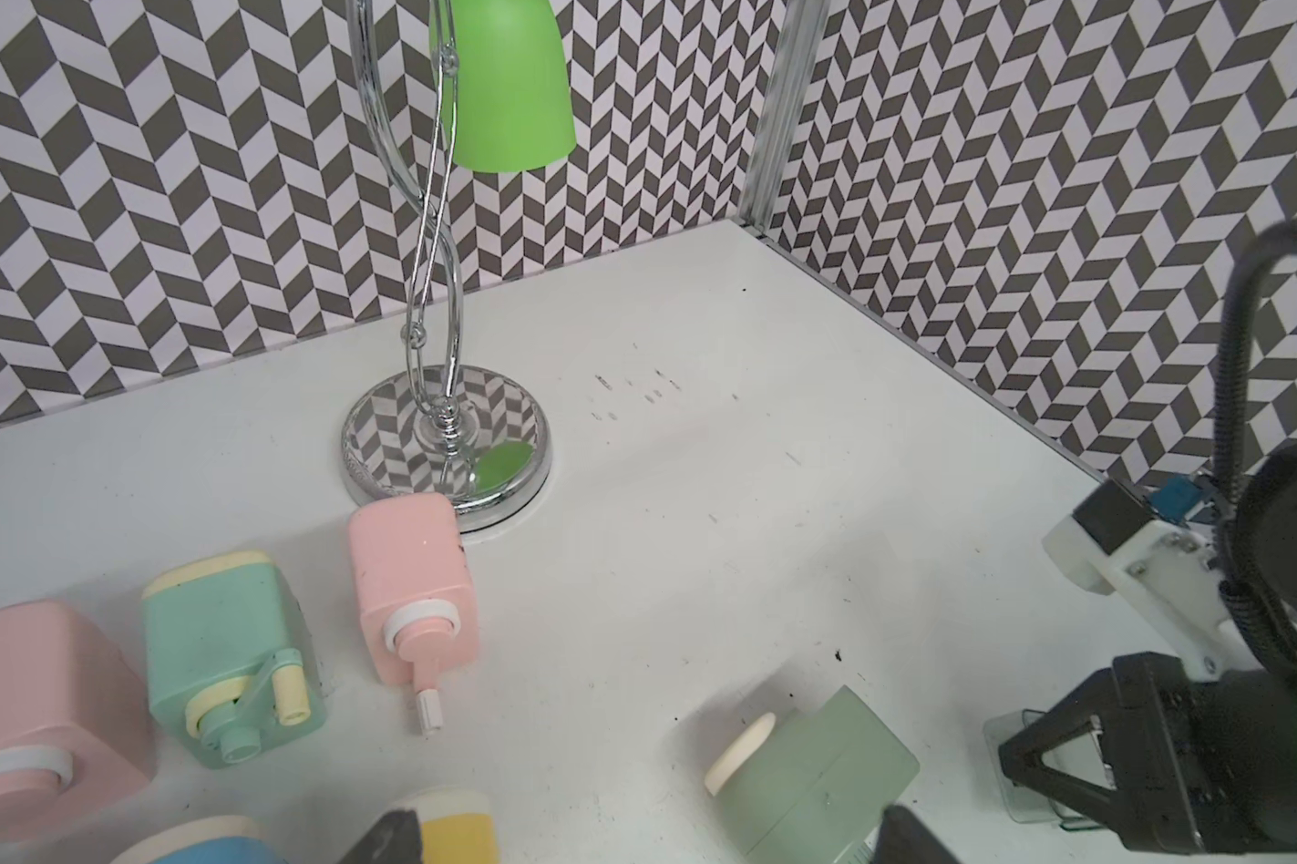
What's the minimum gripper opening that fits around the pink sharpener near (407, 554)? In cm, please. 5.5
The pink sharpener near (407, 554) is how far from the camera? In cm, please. 30.4
